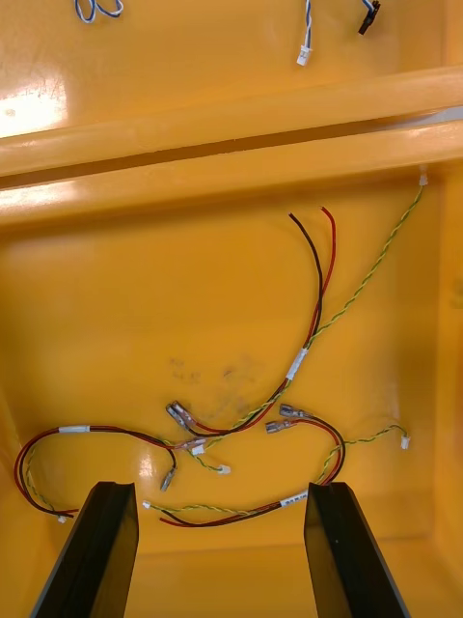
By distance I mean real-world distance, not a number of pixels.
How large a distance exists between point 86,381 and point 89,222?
10.8 cm

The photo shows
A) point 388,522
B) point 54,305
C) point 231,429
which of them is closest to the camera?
point 54,305

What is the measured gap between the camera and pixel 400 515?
0.29m

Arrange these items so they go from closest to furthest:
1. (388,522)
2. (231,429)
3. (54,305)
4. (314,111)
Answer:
(314,111), (54,305), (231,429), (388,522)

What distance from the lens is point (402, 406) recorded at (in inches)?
10.22

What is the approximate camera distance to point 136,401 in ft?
0.87

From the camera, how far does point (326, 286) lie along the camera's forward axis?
237 mm

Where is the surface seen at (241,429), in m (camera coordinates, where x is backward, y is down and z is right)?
(-0.265, 0.084, 0.013)

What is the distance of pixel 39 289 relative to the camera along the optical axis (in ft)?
0.80

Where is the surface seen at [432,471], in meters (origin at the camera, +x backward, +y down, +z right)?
(-0.275, 0.119, 0.153)

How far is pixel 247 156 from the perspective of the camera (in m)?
0.16

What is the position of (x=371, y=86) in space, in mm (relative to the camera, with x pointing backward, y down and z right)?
(-148, -87, 58)

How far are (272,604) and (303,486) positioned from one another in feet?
0.27

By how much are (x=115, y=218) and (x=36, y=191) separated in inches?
2.67

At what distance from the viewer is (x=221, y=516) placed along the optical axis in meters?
0.29

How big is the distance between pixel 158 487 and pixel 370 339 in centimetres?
18.8

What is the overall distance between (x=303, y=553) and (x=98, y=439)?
0.18m

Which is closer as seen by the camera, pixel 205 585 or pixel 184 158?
pixel 184 158

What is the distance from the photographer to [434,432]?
0.27m

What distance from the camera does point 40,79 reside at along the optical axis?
20.9cm

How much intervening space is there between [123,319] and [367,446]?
0.630 ft

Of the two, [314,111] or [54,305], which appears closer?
[314,111]

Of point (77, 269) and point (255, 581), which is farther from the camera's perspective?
point (255, 581)
